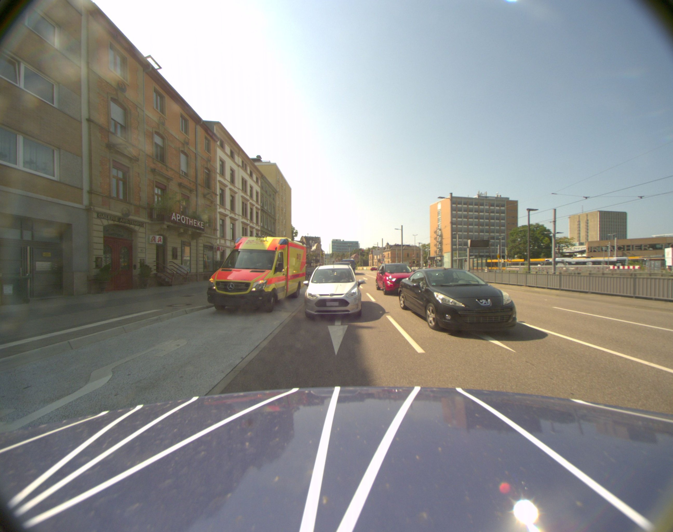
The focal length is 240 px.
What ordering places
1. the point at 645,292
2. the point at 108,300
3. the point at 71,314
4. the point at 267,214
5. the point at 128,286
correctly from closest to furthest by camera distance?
1. the point at 71,314
2. the point at 645,292
3. the point at 108,300
4. the point at 128,286
5. the point at 267,214

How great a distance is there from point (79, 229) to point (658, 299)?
24798 mm

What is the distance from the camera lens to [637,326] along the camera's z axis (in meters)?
6.19

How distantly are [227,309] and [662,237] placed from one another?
89260mm

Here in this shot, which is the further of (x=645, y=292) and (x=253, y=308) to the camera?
(x=645, y=292)

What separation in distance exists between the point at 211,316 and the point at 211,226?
1973 cm

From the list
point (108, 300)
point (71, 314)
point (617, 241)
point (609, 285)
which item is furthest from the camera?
point (617, 241)

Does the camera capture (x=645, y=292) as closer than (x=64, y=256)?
Yes

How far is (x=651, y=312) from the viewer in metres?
7.89

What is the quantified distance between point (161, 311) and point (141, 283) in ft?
33.5

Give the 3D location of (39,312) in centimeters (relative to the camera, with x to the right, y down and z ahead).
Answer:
(-996, 147, 788)

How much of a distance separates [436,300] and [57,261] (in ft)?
56.5

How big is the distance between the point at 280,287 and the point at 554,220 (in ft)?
94.7

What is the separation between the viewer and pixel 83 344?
4434 mm

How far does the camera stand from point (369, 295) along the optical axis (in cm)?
1281

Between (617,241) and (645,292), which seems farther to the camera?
(617,241)

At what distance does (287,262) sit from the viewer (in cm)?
938

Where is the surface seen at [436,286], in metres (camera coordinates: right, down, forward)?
(3.06, 0.56, 7.37)

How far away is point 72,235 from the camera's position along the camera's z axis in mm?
11793

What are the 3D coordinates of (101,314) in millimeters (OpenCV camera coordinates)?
(-7763, 1501, 7749)

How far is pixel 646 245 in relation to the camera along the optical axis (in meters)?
54.5

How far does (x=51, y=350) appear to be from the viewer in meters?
4.13

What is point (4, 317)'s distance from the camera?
280 inches
